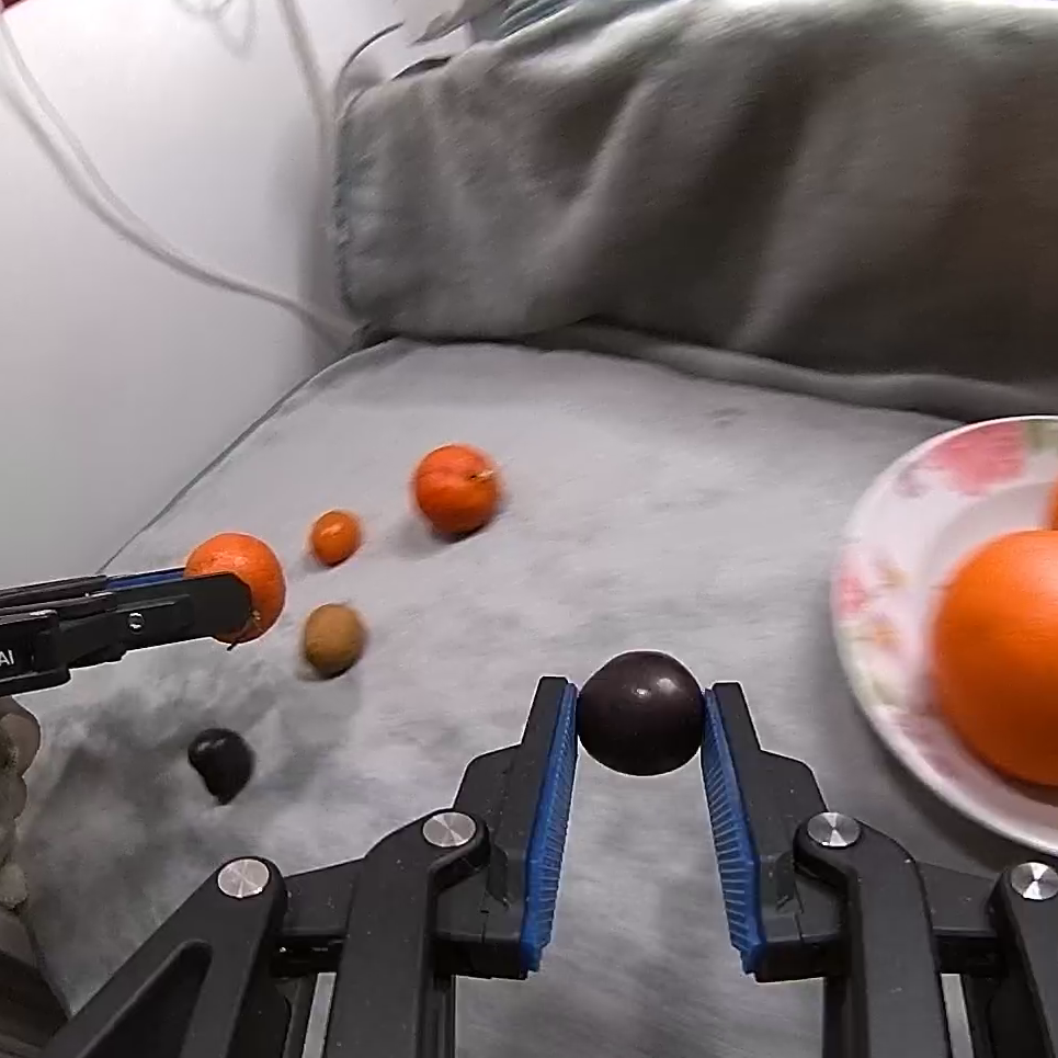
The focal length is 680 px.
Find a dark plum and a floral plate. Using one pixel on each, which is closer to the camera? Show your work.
Dark plum: at (640, 727), depth ≈ 11.3 cm
Floral plate: at (889, 539), depth ≈ 21.7 cm
Compare the depths: 11.3 < 21.7
Closer: dark plum
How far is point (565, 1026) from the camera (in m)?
0.14
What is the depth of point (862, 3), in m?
0.20
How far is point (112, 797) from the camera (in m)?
0.22
